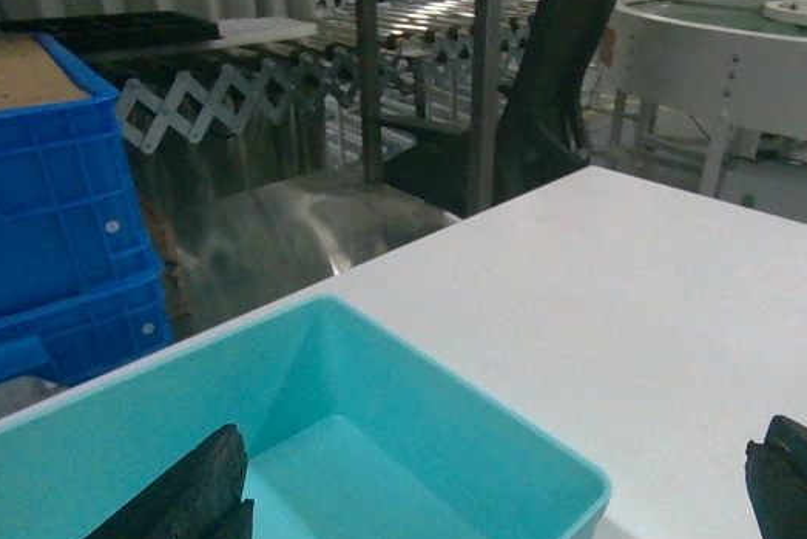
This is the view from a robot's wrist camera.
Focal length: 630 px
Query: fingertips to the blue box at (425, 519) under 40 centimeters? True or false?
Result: True
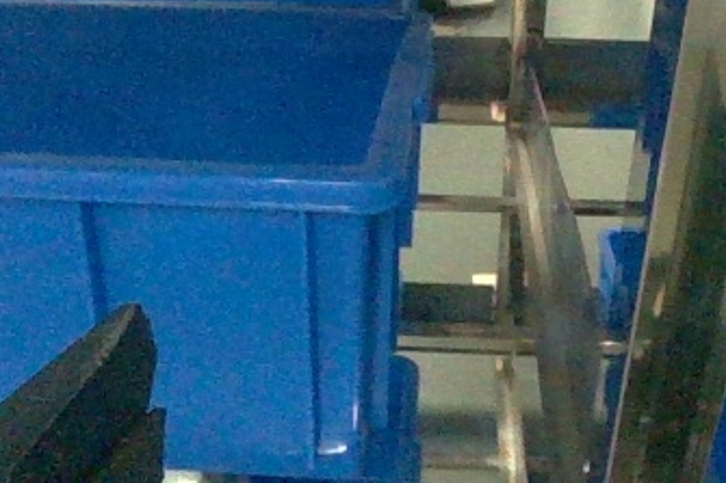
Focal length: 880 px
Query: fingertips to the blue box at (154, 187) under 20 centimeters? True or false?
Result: False
